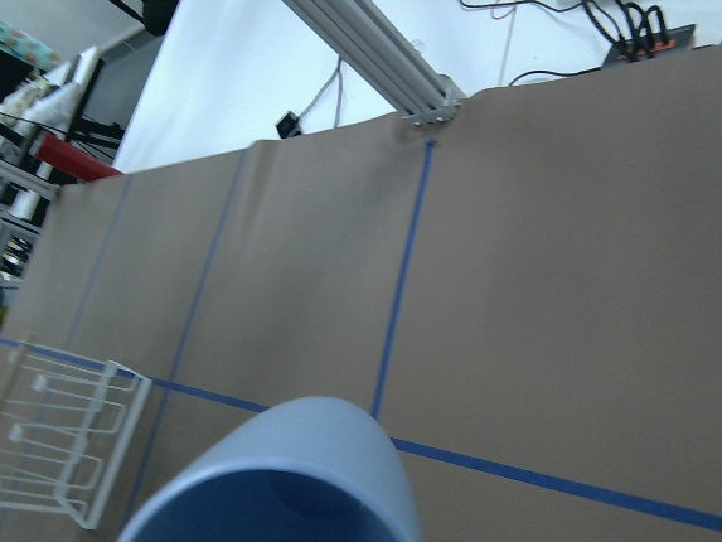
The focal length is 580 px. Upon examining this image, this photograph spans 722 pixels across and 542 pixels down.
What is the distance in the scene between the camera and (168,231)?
1041mm

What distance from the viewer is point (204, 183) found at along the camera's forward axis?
3.333 feet

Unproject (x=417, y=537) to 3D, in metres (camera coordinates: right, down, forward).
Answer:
(0.013, 0.060, 0.131)

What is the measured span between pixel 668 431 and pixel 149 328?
78.3 cm

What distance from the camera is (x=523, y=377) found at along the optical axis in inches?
21.01

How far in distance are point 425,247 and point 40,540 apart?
766mm

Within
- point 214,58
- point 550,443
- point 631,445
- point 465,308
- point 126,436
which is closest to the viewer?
point 631,445

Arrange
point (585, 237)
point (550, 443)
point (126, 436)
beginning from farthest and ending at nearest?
1. point (126, 436)
2. point (585, 237)
3. point (550, 443)

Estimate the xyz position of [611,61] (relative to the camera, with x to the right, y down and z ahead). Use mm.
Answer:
(312, -261, 712)

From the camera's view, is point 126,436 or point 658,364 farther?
point 126,436

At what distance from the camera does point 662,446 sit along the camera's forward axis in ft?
1.457

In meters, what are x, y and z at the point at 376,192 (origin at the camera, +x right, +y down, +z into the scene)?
(0.019, -0.100, 0.733)

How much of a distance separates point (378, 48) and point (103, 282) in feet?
2.573

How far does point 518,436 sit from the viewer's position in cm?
51.4

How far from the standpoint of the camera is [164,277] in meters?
0.990

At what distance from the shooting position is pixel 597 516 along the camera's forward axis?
1.485 ft

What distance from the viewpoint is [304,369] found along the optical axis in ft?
2.314

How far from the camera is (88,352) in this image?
1071 mm

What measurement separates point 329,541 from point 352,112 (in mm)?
876

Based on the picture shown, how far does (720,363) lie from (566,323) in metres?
0.126

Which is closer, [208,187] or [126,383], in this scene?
[126,383]

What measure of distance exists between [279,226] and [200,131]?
64.4 centimetres

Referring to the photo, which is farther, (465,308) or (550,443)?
(465,308)
